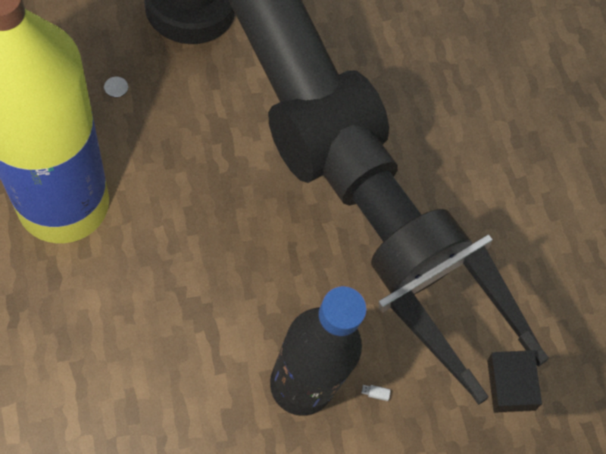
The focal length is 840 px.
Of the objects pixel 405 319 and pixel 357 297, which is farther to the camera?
pixel 405 319

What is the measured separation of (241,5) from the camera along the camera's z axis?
730 millimetres

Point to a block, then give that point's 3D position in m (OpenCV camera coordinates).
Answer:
[514,381], at (0.163, 0.119, 0.645)

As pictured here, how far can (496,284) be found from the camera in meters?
0.685

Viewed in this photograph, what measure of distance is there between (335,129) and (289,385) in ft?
0.725

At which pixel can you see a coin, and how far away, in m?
[116,87], 0.874 m

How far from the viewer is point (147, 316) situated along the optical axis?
0.784m

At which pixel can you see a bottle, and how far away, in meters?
[319,352], 0.614 meters

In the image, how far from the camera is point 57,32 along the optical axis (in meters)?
0.596

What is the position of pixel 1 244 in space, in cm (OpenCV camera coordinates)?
(-28.5, 1.6, 79.4)

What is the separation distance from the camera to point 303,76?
72.8 centimetres

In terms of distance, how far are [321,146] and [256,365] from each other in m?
0.215

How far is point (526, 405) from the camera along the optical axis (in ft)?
2.106

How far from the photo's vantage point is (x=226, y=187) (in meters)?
0.846

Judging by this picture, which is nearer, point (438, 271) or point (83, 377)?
point (438, 271)

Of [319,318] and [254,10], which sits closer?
[319,318]

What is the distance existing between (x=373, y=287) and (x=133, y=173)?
10.40 inches

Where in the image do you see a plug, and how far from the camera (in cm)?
[376,392], 77.4 cm

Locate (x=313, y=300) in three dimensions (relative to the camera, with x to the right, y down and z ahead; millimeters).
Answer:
(10, 71, 810)

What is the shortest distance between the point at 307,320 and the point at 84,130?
0.230 m

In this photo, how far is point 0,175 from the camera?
2.304ft
